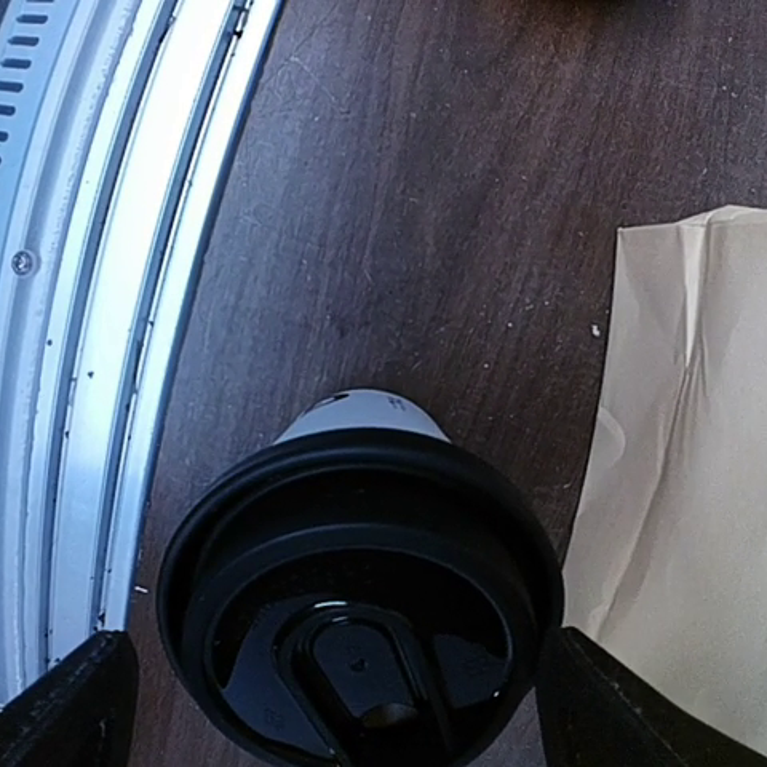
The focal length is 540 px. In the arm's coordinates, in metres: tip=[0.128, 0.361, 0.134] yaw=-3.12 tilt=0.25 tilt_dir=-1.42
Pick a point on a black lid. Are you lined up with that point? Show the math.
Black lid: pixel (360, 595)
Going straight down, the gripper lands at: (336, 670)
Error right in the image ≈ 0.004 m
Error up in the image ≈ 0.019 m
Image right, in the arm's axes = (cos(yaw), sin(yaw)) = (cos(-3.12), sin(-3.12)) = (-1.000, -0.022)
Image up, in the arm's axes = (-sin(yaw), cos(yaw)) = (0.022, -1.000)
Move = error right × image right + error up × image up = 0.004 × (-1.000, -0.022) + 0.019 × (0.022, -1.000) = (-0.004, -0.019) m
Target = tip + move = (0.128, 0.361) + (-0.004, -0.019) = (0.124, 0.342) m
Distance to move = √((-0.004)² + (-0.019)²) = 0.019 m
Lined up (within 0.02 m)? 0.019 < 0.02, so yes
